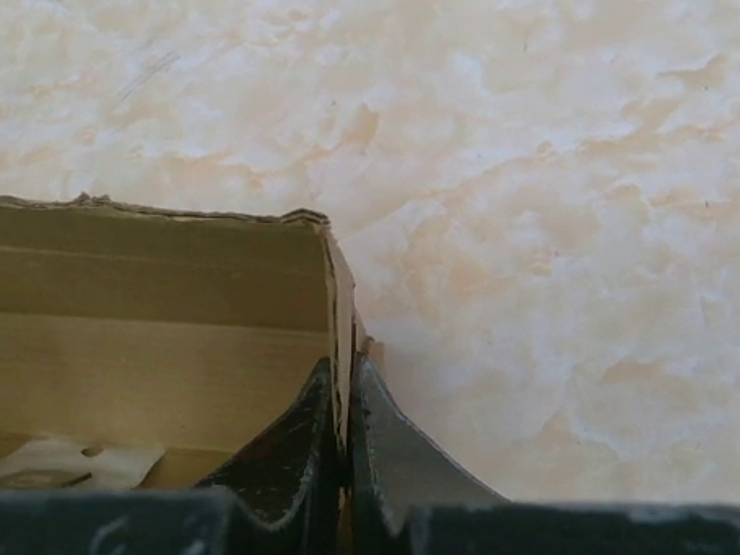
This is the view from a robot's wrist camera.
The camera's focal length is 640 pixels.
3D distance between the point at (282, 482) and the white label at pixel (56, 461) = 19.2 cm.
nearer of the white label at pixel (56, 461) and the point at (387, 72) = The white label at pixel (56, 461).
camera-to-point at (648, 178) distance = 24.7 cm.
